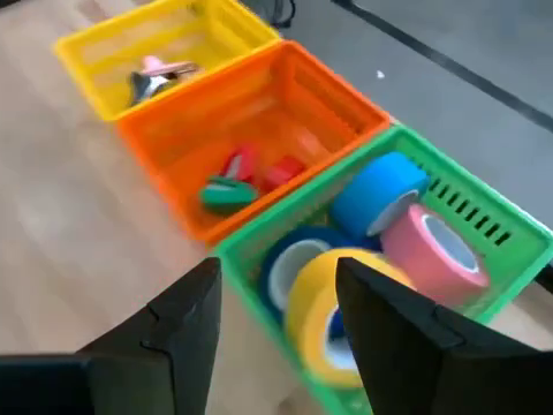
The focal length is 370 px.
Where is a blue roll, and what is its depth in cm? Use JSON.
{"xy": [378, 189], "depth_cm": 21.4}
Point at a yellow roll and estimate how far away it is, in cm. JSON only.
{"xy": [317, 306], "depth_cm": 16.1}
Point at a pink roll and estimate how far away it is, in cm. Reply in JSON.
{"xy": [431, 256], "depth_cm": 19.7}
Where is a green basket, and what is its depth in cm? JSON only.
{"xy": [501, 235], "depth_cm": 20.9}
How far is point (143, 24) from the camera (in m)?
0.333
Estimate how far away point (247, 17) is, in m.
0.312
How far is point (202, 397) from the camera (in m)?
0.082
